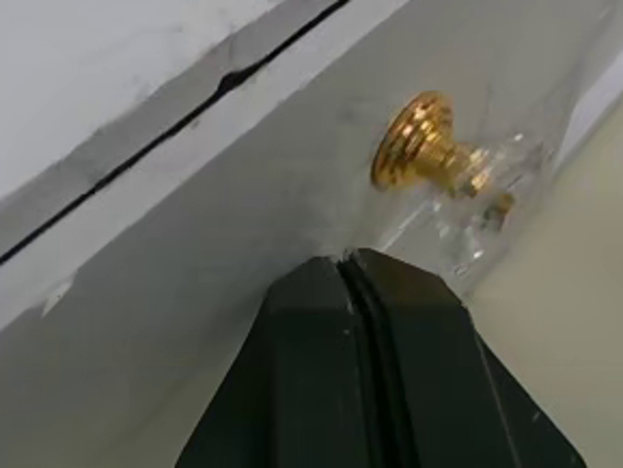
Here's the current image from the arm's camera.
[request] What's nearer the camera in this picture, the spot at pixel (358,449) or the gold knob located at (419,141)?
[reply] The spot at pixel (358,449)
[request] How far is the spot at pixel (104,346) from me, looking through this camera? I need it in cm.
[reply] 7.0 cm
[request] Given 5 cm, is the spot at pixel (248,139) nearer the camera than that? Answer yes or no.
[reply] No
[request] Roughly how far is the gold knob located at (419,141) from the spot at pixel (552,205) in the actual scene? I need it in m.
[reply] 0.131 m
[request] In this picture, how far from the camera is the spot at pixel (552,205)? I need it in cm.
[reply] 21.5 cm
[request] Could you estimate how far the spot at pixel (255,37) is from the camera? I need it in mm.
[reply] 77 mm
